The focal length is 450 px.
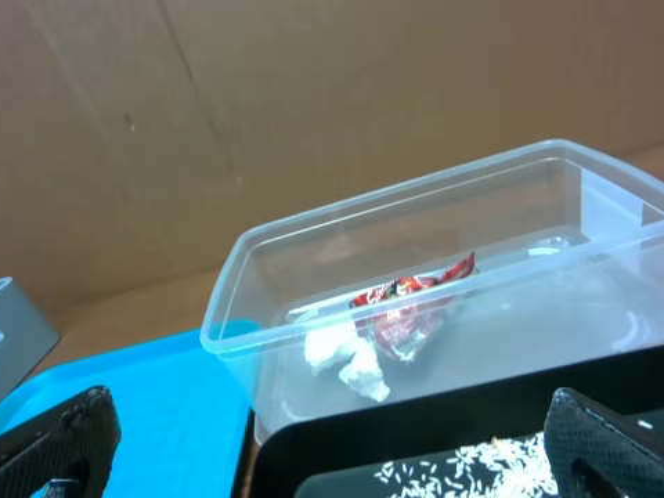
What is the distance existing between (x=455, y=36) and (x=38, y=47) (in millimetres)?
493

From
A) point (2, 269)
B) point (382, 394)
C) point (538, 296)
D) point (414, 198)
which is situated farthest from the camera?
point (2, 269)

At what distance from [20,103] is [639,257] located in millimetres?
672

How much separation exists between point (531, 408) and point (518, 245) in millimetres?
209

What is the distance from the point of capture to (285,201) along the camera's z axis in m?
0.616

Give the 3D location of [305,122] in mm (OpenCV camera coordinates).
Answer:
(-34, -159, 566)

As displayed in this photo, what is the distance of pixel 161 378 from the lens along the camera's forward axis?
45.1 cm

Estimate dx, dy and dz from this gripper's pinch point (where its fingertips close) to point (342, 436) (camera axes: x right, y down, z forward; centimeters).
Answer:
(0.7, 8.5, 19.1)

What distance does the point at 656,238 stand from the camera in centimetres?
25.0

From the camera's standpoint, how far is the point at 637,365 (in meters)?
0.258

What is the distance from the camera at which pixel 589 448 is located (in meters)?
0.080

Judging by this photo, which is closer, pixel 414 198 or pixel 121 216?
pixel 414 198

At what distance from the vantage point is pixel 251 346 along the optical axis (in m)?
0.277

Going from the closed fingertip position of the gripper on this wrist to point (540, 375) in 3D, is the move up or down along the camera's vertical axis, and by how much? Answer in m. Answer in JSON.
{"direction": "down", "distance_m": 0.040}

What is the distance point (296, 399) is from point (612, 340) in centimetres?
21.3

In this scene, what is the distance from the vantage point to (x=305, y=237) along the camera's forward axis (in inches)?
17.20

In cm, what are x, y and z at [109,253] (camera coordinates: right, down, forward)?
(-32.8, 0.7, 66.0)

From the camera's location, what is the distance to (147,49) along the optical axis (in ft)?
1.730

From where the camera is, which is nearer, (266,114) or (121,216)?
(266,114)

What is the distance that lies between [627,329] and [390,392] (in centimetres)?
15.9

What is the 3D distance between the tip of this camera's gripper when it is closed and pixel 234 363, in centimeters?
20.3

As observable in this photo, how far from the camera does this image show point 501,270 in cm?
25.7

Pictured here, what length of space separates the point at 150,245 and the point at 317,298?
1.031ft

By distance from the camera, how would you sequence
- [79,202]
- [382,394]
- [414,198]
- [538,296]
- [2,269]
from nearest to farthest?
[538,296] < [382,394] < [414,198] < [79,202] < [2,269]

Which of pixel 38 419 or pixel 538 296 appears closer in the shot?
pixel 38 419

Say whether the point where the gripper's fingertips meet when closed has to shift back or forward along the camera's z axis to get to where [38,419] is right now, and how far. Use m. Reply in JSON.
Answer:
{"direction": "back", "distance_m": 0.020}

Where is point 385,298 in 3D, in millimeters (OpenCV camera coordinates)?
(44, 41, 372)
